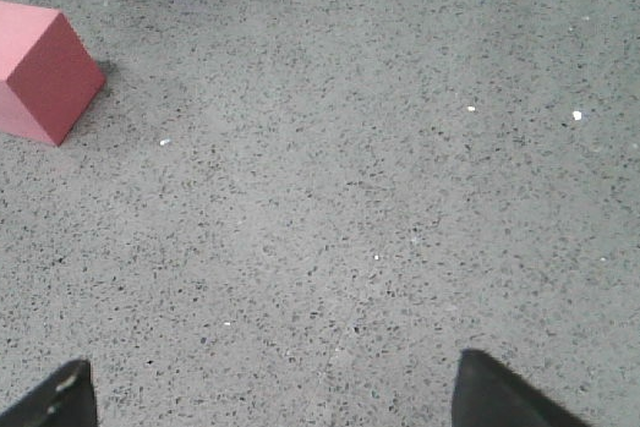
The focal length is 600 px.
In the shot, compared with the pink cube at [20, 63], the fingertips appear lower.
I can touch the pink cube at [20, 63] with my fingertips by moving 5.9 inches to the left, 1.6 inches up and 10.2 inches forward.
